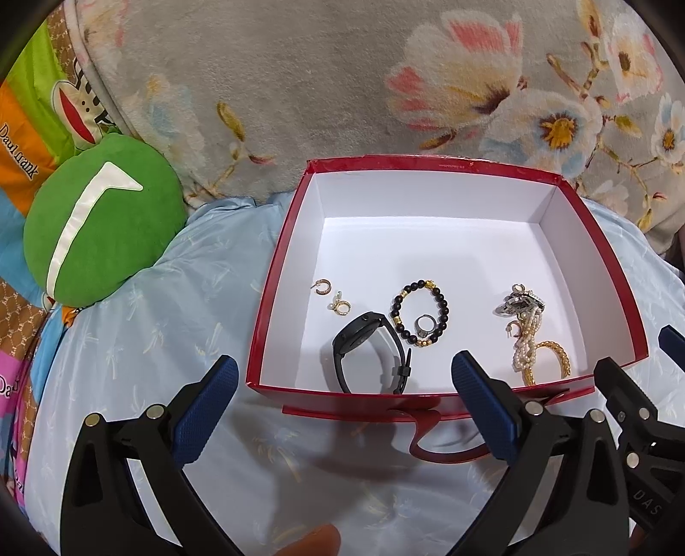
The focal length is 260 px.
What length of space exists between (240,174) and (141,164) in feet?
0.647

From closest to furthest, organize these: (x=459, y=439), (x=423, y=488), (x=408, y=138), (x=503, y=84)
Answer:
(x=423, y=488)
(x=459, y=439)
(x=503, y=84)
(x=408, y=138)

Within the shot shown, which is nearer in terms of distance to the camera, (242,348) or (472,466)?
(472,466)

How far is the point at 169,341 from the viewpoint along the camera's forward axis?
10.21 inches

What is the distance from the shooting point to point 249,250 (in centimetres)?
33.3

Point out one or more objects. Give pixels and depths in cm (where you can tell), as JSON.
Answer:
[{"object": "round green plush cushion", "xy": [99, 231]}, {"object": "pale blue patterned quilt", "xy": [141, 325], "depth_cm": 27.8}]

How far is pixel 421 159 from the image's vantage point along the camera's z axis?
10.26 inches

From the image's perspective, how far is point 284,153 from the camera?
0.353m

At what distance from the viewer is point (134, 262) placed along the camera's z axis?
34.9 cm

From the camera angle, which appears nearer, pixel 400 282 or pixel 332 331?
pixel 332 331

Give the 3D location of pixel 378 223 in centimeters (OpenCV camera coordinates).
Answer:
(4.5, -6.9, 32.9)

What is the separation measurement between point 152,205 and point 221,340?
0.960 ft

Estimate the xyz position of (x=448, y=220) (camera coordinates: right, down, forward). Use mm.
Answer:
(137, -75, 319)

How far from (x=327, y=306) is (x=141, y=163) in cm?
41.8

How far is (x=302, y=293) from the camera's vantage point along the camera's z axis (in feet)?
0.833

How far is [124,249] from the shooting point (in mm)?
330

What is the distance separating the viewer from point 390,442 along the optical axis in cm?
18.2

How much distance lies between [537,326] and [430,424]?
17.0cm
